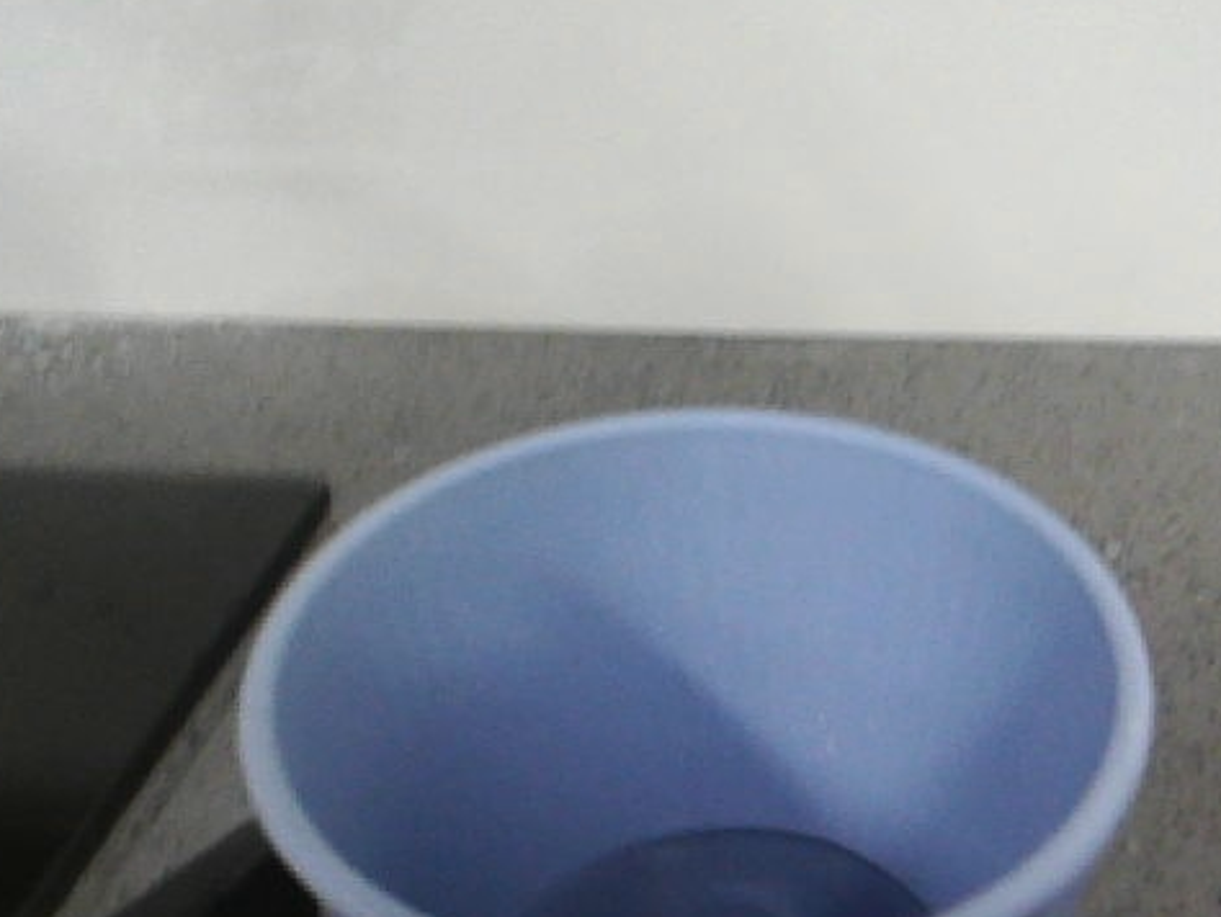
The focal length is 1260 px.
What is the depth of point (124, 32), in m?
0.362
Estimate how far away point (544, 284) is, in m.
0.404
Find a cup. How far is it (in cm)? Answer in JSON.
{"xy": [611, 634], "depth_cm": 16.1}
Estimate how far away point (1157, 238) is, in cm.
38.6
